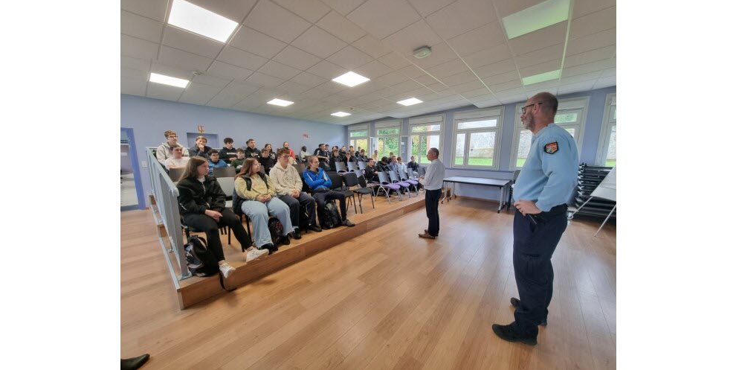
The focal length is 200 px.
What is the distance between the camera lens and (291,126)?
849 centimetres

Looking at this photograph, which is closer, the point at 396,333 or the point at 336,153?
the point at 396,333

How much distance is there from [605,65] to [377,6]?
162 inches

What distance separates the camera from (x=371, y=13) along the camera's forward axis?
2.23 m

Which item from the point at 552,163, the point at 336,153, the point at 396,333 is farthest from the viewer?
the point at 336,153

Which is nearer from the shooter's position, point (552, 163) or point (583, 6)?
point (552, 163)

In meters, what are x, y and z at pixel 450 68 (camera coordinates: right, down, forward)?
(1.44, -2.05, 3.63)

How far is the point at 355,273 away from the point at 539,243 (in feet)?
5.51

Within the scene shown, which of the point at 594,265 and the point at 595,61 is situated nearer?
the point at 594,265

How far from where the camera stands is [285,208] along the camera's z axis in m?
2.50

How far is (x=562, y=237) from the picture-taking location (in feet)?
11.3

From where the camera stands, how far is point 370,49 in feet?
9.95

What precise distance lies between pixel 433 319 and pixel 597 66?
496 cm

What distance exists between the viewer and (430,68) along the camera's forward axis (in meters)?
3.60

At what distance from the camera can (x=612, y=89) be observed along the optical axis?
184 inches

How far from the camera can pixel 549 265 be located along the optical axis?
1379 mm

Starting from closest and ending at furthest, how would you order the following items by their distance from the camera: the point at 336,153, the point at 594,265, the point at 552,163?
the point at 552,163, the point at 594,265, the point at 336,153

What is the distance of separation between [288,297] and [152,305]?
1.12 metres

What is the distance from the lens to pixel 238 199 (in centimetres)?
255

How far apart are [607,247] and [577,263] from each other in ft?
3.63

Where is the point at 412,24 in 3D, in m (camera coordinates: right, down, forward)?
(0.50, -1.89, 2.41)

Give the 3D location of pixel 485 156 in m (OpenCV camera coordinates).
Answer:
(3.71, -0.90, 6.54)

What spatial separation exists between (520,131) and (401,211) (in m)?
4.38
